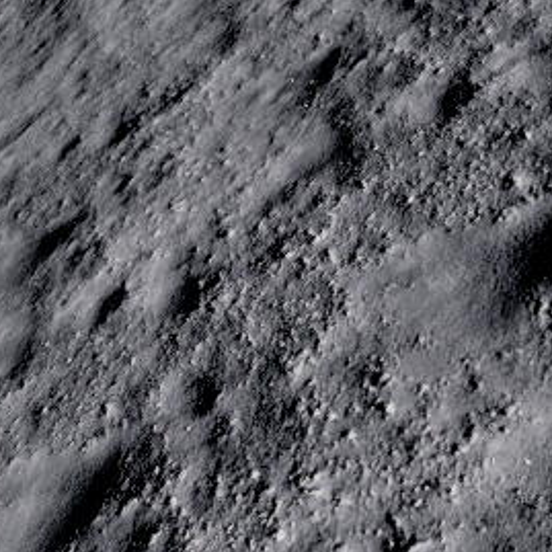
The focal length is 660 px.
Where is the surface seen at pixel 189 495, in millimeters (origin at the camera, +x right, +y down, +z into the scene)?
(-699, 1764, 5123)

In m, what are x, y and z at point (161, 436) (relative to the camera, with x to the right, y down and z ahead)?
(-1.03, 1.42, 5.64)

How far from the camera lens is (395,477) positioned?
469 cm

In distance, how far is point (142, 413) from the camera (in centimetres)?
590

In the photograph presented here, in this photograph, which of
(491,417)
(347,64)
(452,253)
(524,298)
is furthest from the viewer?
(347,64)

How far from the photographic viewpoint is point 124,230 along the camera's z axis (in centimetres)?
804

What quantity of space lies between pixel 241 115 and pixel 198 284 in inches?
113

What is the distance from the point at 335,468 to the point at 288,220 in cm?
289

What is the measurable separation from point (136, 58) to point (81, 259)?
15.9ft

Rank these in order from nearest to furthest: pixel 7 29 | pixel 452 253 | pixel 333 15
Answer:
pixel 452 253, pixel 333 15, pixel 7 29

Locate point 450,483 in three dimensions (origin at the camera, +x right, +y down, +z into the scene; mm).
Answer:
(1093, 1369, 4540)

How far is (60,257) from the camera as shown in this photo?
8223mm

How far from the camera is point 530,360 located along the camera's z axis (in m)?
4.98

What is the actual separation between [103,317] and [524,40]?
16.9 feet

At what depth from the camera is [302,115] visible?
816 centimetres

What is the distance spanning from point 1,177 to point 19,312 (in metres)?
3.84

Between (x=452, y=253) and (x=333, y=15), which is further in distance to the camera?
(x=333, y=15)

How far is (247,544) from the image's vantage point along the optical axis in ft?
15.4

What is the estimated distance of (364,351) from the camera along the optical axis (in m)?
5.50

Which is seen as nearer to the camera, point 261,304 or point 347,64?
point 261,304

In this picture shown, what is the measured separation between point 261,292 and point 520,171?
7.87 feet

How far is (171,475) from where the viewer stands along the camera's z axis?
5319 mm

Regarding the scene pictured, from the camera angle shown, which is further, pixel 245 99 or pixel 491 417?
pixel 245 99
